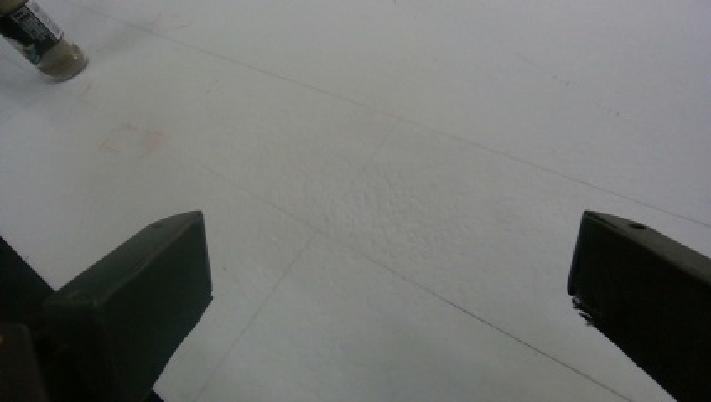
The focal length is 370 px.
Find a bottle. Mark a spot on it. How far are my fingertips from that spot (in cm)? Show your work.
Where the fingertips would meet: pixel (383, 221), depth ≈ 11.2 cm
Bottle: pixel (31, 29), depth ≈ 28.7 cm
Ahead = object depth − fingertip depth = 28.7 − 11.2 = 17.5 cm
Right of the fingertips ≈ -26.5 cm
Down from the fingertips ≈ -14.2 cm
Straight-line distance = √(ahead² + right² + down²) = √(17.5² + (-26.5)² + (-14.2)²) = 34.8 cm
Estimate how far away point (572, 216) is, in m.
0.185
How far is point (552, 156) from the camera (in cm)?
20.5
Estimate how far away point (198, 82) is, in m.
0.292
